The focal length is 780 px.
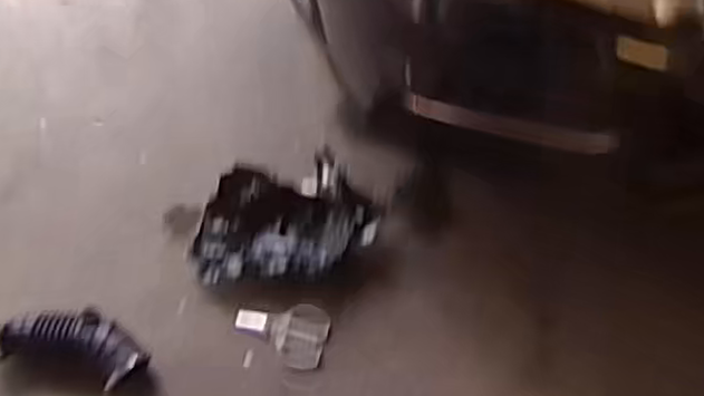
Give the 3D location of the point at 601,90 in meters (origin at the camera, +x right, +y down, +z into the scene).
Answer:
(0.508, -0.219, 1.597)

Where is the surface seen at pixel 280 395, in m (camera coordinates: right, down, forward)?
(-0.144, 0.396, 1.594)

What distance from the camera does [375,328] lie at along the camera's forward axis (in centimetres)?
162.4

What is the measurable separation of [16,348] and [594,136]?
1232 mm

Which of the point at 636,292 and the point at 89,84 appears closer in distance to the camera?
the point at 636,292

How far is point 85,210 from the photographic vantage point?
1611 millimetres

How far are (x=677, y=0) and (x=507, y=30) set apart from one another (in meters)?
0.54

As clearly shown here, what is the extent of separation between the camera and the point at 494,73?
1580 mm

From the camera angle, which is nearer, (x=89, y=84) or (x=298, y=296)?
(x=298, y=296)

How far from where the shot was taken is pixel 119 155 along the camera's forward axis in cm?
178.2

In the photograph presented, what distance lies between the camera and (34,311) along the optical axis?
1.56 metres

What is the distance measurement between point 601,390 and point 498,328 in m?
0.23

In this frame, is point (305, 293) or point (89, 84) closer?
point (305, 293)

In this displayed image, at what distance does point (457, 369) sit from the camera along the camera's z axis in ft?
5.30

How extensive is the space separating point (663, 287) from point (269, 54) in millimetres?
991

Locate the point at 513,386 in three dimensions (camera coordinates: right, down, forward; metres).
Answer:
(0.325, 0.378, 1.601)

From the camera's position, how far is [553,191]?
5.280ft

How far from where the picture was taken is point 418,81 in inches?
60.43

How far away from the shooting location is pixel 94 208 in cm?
161.8

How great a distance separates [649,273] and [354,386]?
2.072ft

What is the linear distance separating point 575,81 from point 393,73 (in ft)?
1.57
